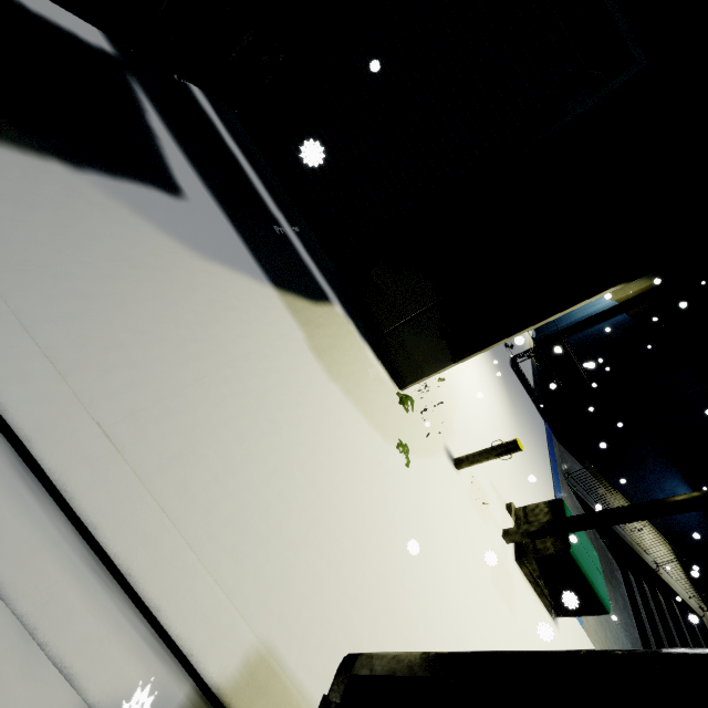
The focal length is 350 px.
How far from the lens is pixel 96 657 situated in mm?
2035

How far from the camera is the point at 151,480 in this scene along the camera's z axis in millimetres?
2486

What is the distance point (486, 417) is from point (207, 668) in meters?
8.24

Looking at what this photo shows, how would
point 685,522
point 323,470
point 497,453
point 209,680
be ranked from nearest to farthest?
point 209,680, point 323,470, point 497,453, point 685,522

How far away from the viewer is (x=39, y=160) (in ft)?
9.62

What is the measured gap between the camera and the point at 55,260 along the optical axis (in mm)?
2666

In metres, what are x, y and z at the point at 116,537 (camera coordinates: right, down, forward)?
(-1.46, 1.13, 2.18)

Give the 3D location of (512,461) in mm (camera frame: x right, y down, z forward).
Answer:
(4141, 2814, 9234)

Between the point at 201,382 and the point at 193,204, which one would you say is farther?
the point at 193,204

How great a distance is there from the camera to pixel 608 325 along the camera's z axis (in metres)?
20.4

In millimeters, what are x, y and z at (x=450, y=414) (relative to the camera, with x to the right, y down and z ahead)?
(2054, 1279, 7512)

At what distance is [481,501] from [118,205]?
22.3ft

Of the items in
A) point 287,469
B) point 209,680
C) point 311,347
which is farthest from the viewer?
point 311,347

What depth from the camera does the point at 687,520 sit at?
14.8 metres

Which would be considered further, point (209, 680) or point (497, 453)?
point (497, 453)

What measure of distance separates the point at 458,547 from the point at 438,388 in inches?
128

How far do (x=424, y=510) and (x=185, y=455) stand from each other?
11.2 ft

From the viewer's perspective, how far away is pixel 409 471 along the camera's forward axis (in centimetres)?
504

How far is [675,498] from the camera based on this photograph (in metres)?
5.14

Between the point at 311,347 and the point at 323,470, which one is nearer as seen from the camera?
the point at 323,470

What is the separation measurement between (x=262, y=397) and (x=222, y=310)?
1.01 meters

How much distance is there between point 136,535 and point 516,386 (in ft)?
44.9

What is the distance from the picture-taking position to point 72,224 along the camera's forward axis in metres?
2.89
